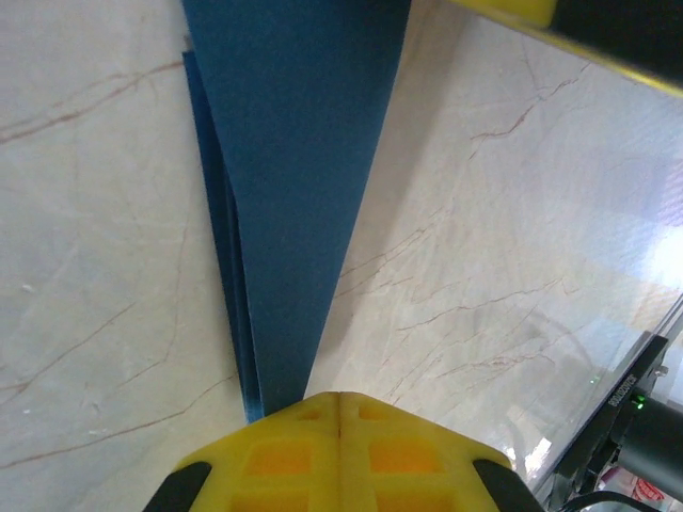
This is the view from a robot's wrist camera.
The stacked layers @ [300, 160] is how far from the camera?
Answer:
7.3 centimetres
The point at [483, 461] is how far from the camera?
Answer:
6.3 centimetres
The point at [332, 413] is how far from the camera?
Answer:
7.9 centimetres
The point at [263, 99] is how far from the camera?
Answer:
6.6 centimetres
The point at [245, 470] is how far from the camera?
Answer:
6.2 centimetres
The point at [494, 161] is how far from the camera?
Answer:
11.6 centimetres
Depth to the point at [393, 33], please.
Answer:
7.9 centimetres
Based on this photo, what's the distance between the point at [494, 161] and the stacked layers @ [300, 160]?
Answer:
6.6 centimetres
